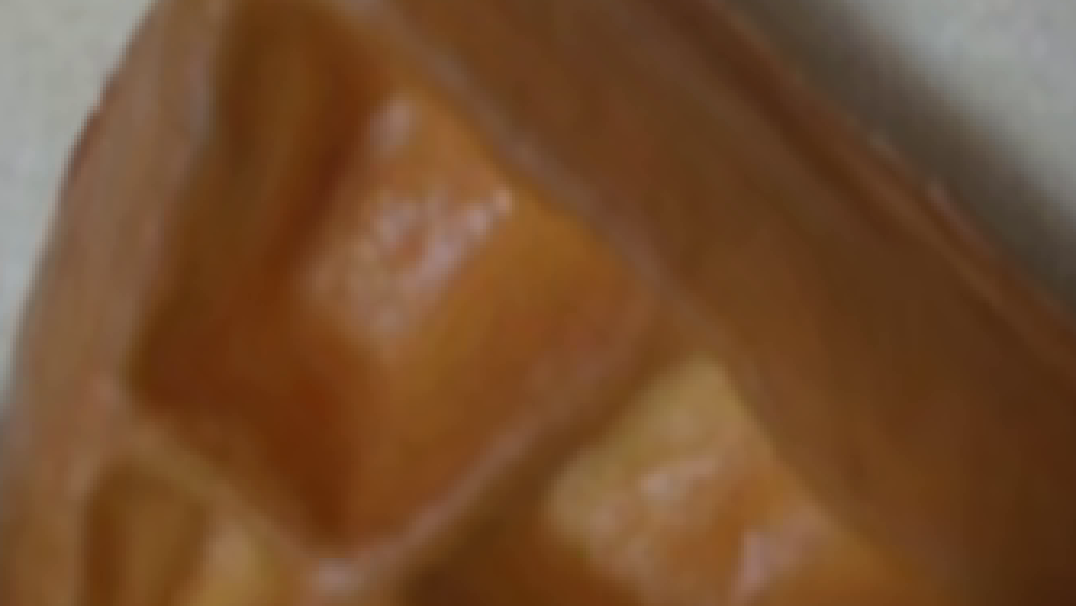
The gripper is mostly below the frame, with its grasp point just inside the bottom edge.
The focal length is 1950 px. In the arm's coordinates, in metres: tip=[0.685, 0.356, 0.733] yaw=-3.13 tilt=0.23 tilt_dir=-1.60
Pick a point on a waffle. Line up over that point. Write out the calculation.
Waffle: pixel (536, 462)
Spot straight below the gripper: (649, 581)
Offset right in the picture ~ -0.006 m
Offset up in the picture ~ 0.019 m
Picture right, in the arm's axes = (cos(yaw), sin(yaw)) = (cos(-3.13), sin(-3.13)) = (-1.000, -0.012)
Picture up, in the arm's axes = (-sin(yaw), cos(yaw)) = (0.012, -1.000)
Move = offset right * picture right + offset up * picture up = -0.006 * (-1.000, -0.012) + 0.019 * (0.012, -1.000) = (0.006, -0.019) m
Target = tip + move = (0.685, 0.356) + (0.006, -0.019) = (0.691, 0.337) m
Length of the move = sqrt(0.006**2 + (-0.019)**2) = 0.01992 m
Lined up already (within 0.02 m)? 0.01992 < 0.02, so yes
